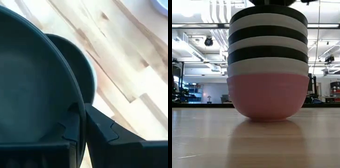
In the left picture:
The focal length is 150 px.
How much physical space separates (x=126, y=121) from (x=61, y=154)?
0.362 meters

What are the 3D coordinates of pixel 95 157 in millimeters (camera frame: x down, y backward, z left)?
(38, -78, -6)

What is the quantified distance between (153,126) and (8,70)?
13.54 inches

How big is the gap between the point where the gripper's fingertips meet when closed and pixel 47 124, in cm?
4.4

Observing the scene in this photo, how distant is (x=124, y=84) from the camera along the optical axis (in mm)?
368

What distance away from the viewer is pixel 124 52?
1.194ft

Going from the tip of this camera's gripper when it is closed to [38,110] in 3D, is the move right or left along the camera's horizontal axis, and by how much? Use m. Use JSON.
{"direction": "left", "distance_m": 0.042}

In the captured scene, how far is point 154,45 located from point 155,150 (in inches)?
14.23

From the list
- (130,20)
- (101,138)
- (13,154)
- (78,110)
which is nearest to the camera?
(13,154)

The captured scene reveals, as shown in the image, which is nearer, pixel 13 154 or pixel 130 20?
pixel 13 154

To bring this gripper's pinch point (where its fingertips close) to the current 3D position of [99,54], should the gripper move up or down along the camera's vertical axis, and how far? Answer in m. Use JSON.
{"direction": "up", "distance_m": 0.089}

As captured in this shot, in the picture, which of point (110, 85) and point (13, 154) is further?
point (110, 85)

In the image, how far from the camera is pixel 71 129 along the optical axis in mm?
66

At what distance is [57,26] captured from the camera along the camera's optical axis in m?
0.384

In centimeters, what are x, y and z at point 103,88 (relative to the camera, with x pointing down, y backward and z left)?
(1.2, -37.6, -4.7)

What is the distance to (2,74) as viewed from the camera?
12.9 centimetres

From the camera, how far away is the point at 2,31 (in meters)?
0.108

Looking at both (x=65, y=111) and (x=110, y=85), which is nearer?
(x=65, y=111)

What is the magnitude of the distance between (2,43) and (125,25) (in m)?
0.310

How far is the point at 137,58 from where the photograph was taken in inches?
14.19

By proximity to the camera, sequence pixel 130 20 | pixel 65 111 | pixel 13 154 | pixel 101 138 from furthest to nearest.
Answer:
pixel 130 20, pixel 65 111, pixel 101 138, pixel 13 154

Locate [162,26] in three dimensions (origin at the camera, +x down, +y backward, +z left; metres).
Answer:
(-0.126, -0.349, -0.173)

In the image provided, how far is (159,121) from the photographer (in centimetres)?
36.1

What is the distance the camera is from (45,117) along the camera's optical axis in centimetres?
13.3

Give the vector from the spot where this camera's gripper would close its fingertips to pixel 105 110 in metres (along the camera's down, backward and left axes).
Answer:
(0.046, -0.268, -0.051)

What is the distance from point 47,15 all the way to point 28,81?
0.316 m

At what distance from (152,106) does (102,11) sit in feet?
0.823
